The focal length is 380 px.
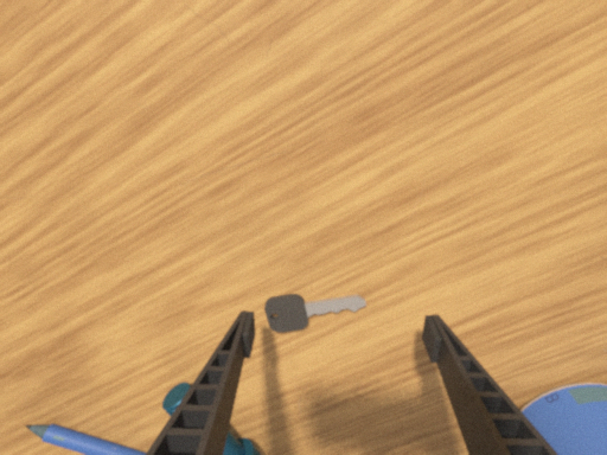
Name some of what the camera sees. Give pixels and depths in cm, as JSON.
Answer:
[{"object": "key", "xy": [300, 309], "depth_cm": 17.5}]

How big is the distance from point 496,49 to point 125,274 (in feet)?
0.570

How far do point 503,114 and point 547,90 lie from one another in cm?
1.6

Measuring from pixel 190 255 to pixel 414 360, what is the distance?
12.0cm

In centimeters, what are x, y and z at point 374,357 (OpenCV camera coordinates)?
(3.5, 6.5, 19.0)

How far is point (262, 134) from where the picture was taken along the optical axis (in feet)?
0.475

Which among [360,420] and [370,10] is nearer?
[370,10]

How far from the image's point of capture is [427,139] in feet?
0.472

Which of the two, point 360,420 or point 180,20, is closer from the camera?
point 180,20

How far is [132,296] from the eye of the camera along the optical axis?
7.00 inches

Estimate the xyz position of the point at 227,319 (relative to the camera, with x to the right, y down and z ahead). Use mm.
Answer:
(-37, 44, 182)

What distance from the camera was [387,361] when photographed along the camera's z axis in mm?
191

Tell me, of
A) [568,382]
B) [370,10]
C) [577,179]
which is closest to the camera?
[370,10]

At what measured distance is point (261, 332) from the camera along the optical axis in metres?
0.185

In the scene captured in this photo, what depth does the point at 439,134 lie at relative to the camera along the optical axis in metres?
0.143

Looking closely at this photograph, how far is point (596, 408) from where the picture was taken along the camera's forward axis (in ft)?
0.575

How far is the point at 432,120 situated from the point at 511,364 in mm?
131

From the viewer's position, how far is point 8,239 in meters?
0.167
